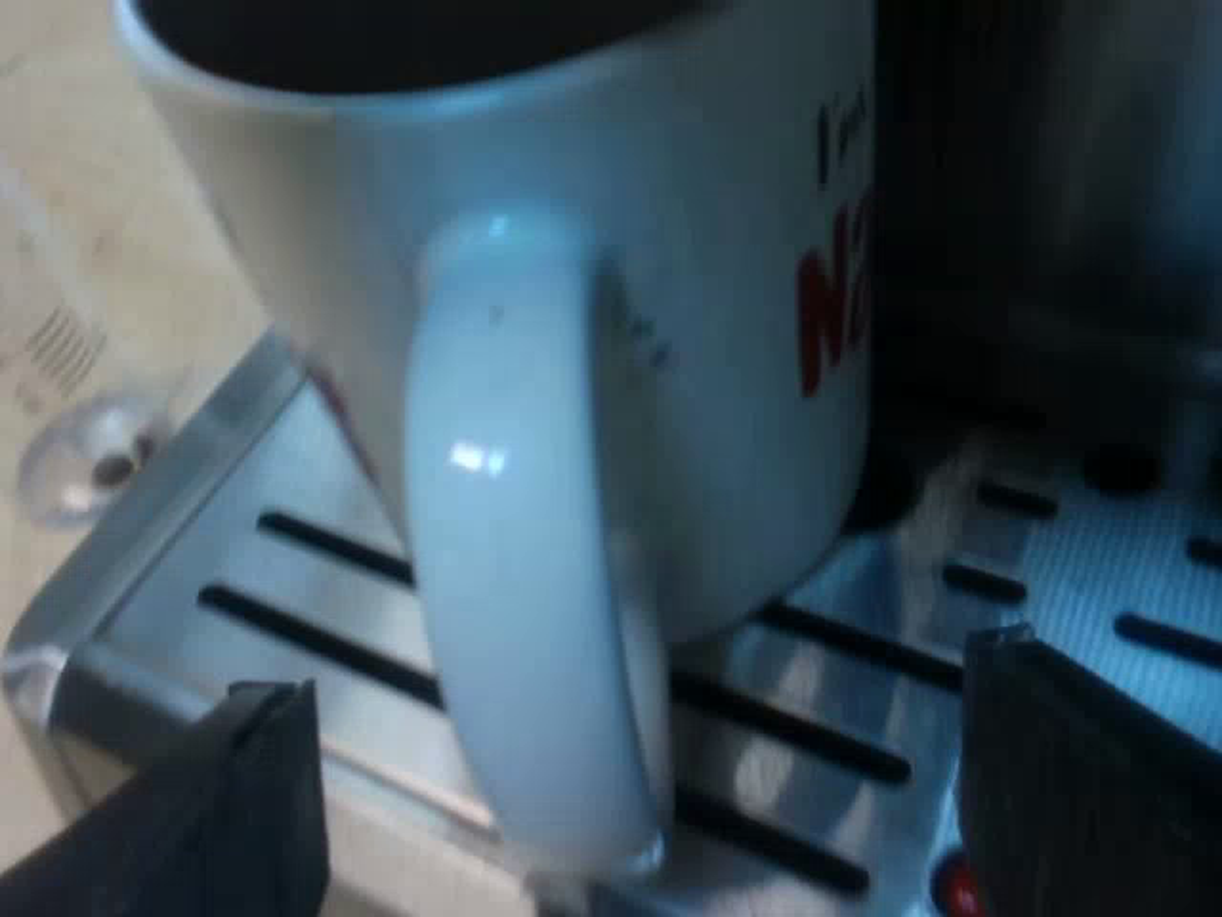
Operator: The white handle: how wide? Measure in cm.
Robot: 1.6 cm.
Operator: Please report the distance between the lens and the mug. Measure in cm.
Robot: 10.6 cm.
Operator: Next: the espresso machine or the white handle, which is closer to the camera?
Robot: The white handle.
